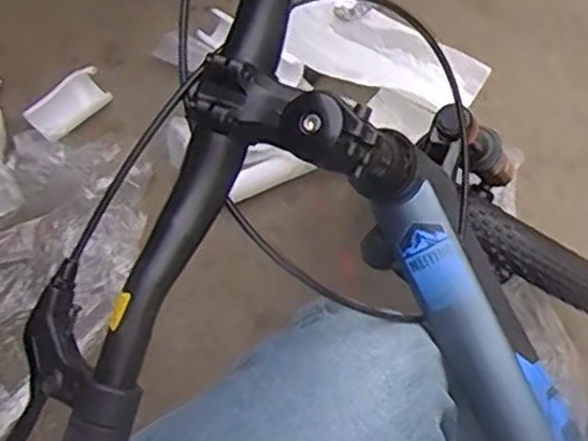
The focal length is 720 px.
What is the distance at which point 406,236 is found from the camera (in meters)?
0.481

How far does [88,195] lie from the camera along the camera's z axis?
1047 mm

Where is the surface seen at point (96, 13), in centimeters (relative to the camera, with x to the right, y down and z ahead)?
(-34.7, -36.4, 127.7)

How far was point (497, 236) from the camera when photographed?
27.00 inches

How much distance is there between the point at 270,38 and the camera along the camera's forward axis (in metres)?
0.393

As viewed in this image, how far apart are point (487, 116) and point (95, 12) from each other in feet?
2.323

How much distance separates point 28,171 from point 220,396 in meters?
0.656

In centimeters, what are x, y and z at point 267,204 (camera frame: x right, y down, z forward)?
(-4.1, -2.4, 110.3)

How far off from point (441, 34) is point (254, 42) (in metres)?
0.988

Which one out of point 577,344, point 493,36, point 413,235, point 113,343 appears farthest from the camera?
point 493,36

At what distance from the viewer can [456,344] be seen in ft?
1.561

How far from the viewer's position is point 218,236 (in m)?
1.103

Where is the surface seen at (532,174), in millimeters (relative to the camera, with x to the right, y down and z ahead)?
(382, -73, 1143)

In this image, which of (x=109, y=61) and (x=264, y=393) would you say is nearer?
(x=264, y=393)

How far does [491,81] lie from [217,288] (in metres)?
0.576

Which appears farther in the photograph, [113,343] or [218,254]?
[218,254]

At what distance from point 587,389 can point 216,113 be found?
2.648ft

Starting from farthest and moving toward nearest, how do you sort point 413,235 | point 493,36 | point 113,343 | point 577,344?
point 493,36
point 577,344
point 413,235
point 113,343

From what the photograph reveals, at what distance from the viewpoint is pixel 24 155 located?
99.7 centimetres

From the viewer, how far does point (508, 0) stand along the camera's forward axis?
4.312ft

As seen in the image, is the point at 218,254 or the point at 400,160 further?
the point at 218,254

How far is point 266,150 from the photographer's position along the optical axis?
3.505 ft

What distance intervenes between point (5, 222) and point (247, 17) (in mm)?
802
